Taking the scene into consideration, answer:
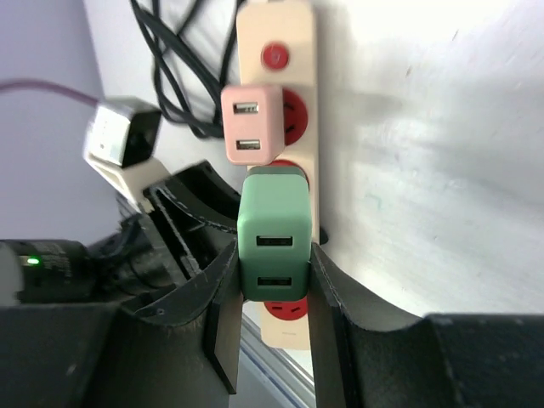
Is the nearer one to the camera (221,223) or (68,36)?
(221,223)

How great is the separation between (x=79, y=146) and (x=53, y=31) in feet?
0.612

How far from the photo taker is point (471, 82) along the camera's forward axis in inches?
6.25

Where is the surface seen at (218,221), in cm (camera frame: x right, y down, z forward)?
(-4.0, 0.8, 22.4)

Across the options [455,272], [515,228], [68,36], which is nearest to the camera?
[515,228]

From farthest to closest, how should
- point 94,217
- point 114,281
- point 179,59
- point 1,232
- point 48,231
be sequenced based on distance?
point 94,217 → point 48,231 → point 1,232 → point 179,59 → point 114,281

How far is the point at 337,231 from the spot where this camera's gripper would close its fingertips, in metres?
0.119

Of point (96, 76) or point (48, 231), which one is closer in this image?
point (96, 76)

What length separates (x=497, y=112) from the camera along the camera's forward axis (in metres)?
0.155

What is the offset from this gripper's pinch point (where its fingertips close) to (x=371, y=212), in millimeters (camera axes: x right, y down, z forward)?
(64, -15, 80)

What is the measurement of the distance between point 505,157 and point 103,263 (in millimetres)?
268

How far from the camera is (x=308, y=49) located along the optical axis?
19.1 centimetres

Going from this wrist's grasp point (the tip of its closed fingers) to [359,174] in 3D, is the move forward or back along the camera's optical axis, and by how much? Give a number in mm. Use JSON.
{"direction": "forward", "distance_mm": 76}

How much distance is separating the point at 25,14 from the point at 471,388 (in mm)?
677

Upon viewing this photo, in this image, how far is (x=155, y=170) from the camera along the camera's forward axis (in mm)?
249

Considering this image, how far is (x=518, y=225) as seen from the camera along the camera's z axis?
0.166 m

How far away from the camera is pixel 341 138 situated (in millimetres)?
227

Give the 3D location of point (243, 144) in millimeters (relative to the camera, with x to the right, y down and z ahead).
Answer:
(-18, -33, 173)

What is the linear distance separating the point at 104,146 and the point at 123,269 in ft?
0.302

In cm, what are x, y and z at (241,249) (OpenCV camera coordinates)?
(-1.4, 1.5, 12.2)

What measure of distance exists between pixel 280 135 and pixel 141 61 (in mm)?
328

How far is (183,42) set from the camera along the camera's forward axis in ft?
1.039

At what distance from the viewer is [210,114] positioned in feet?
1.111

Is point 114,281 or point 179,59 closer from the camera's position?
point 114,281

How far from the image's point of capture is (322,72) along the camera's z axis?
0.722 ft

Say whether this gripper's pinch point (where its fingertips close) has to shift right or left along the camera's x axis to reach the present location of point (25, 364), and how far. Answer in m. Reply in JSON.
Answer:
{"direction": "left", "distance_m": 0.023}

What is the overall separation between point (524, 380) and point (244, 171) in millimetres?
307
